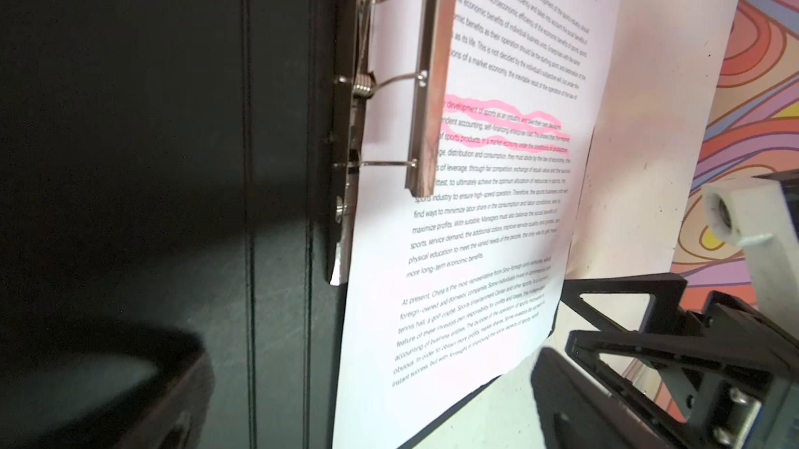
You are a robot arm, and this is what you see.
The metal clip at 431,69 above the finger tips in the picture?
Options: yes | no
yes
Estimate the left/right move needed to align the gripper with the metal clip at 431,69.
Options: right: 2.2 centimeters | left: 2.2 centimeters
right: 2.2 centimeters
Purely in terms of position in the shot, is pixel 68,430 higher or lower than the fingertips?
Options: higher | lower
lower
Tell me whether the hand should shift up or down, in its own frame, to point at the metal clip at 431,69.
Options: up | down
up
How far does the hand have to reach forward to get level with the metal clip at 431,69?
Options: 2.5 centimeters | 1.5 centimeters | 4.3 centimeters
4.3 centimeters
